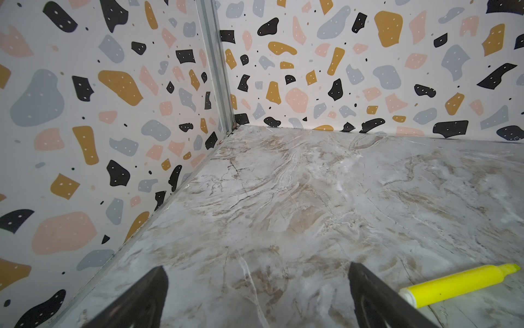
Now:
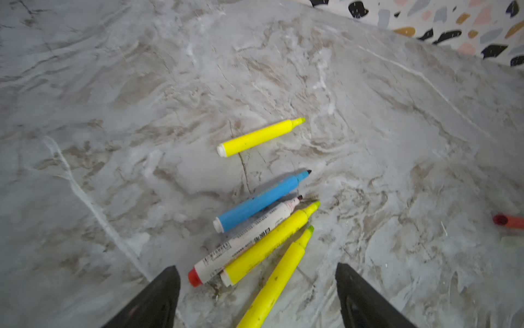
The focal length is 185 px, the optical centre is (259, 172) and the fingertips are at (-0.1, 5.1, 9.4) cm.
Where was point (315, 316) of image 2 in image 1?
out of view
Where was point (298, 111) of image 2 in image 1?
[495, 252]
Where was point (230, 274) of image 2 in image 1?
out of view
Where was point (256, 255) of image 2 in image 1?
out of view
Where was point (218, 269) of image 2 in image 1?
out of view
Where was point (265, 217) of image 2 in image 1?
out of view
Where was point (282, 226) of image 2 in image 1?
out of view
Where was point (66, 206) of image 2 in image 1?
out of view
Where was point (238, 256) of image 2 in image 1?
out of view
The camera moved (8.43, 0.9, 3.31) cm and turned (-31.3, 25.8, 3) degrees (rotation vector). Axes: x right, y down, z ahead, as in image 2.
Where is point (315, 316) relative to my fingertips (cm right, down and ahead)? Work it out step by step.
Match in image 1: out of view, so can't triangulate
Estimated depth ≈ 17.4 cm
Right of the camera ≈ 5.4 cm
Down from the camera ≈ 12.7 cm
From the fingertips = (right, down, depth) - fingertips = (5.4, 12.7, 17.4) - (-0.1, 5.1, 9.4) = (5.5, 7.6, 8.0) cm
Between the fingers? no
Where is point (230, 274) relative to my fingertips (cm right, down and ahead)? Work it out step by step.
Match in image 1: out of view, so can't triangulate
Estimated depth ≈ 15.9 cm
Right of the camera ≈ -2.5 cm
Down from the camera ≈ 8.2 cm
From the fingertips = (right, down, depth) - fingertips = (-2.5, 8.2, 15.9) - (-0.1, 5.1, 9.4) = (-2.4, 3.1, 6.5) cm
Between the fingers? no
